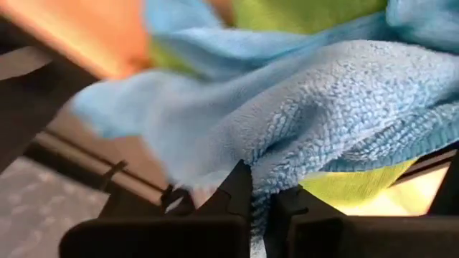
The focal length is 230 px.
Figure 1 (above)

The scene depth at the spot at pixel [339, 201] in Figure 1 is 0.203 metres.
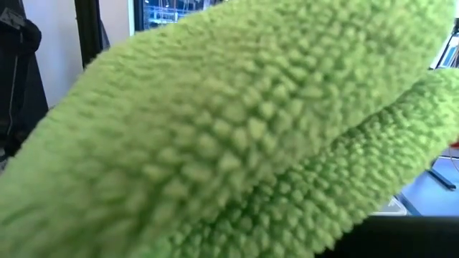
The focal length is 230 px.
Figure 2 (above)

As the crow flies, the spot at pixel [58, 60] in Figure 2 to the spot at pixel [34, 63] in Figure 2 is 0.676 metres.
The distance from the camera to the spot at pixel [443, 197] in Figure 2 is 2.334 metres.
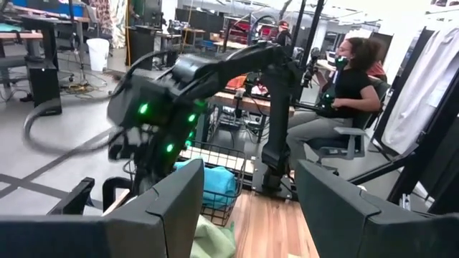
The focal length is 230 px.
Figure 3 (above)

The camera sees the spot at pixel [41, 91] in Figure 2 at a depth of 2.295 metres.
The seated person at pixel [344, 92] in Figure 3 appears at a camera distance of 1.790 metres.
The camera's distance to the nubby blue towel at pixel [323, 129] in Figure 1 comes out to 0.090 metres.
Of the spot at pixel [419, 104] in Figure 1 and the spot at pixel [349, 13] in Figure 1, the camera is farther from the spot at pixel [349, 13] in Figure 1.
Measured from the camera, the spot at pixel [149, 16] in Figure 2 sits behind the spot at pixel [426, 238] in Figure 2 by 3.276 metres.
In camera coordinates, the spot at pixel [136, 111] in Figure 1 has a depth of 0.190 metres.
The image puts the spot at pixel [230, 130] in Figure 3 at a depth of 2.946 metres.
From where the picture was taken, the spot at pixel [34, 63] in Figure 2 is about 2.173 metres away.
